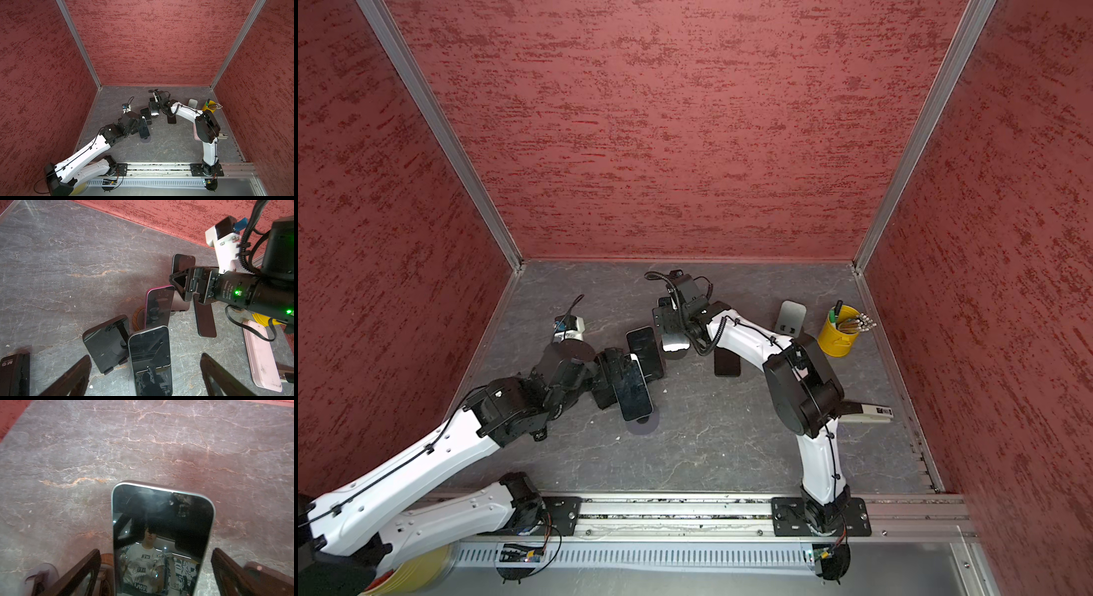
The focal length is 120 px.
[request] Tool tip moves 30 millimeters along its heading. Still short of the wooden stand at 106,559 afterwards?
A) Yes B) No
[reply] A
[request] Say how far the tool tip is from the silver-rimmed phone at 162,526.
A) 15 millimeters B) 31 millimeters
[reply] B
[request] side-to-side offset of the wooden stand at 106,559 from fingertips
A) left by 76 millimeters B) right by 76 millimeters
[reply] A
[request] How far do you have to raise or lower the gripper, in its own frame, to point straight at the wooden stand at 106,559?
A) up by 94 millimeters B) down by 94 millimeters
[reply] B
